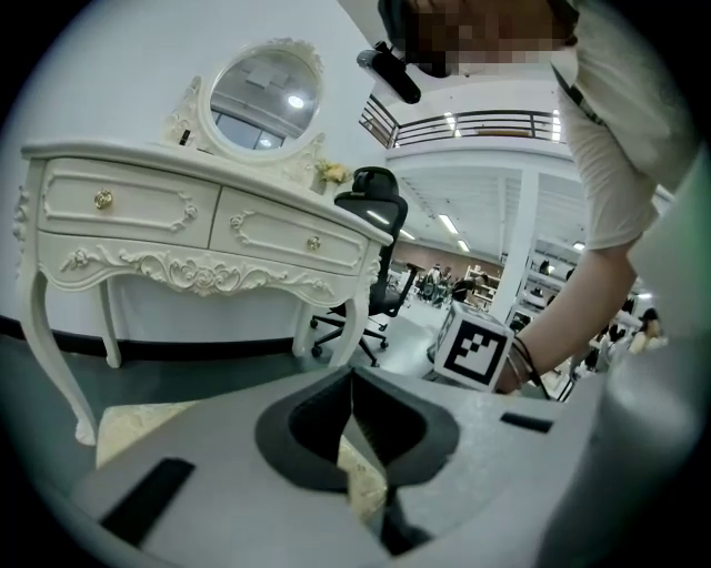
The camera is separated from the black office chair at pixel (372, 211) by 78.4 centimetres.
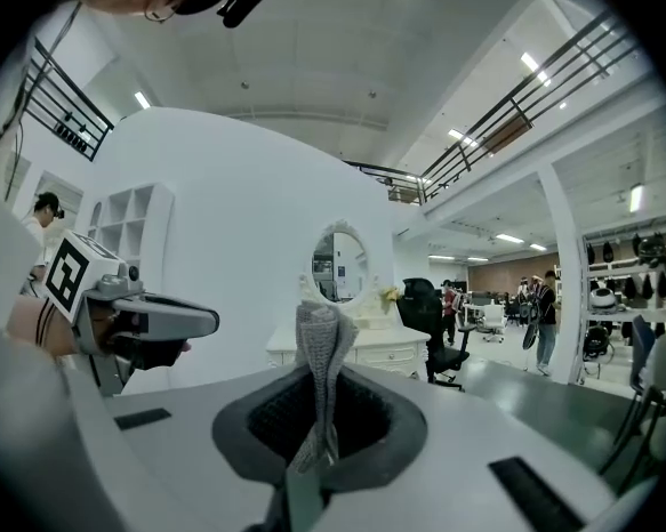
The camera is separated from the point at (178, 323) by 13.1 centimetres.
